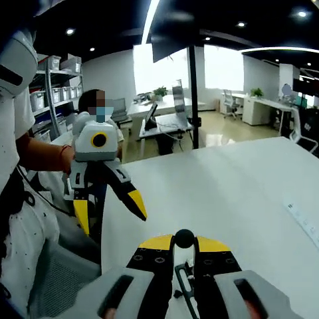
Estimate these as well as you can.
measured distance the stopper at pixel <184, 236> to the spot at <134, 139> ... 2.90 m
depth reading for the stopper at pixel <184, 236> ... 0.11 m
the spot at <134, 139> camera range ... 2.91 m
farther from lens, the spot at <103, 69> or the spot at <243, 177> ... the spot at <103, 69>
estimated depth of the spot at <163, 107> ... 1.98 m
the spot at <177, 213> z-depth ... 0.38 m
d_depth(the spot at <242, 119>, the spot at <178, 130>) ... 2.78 m
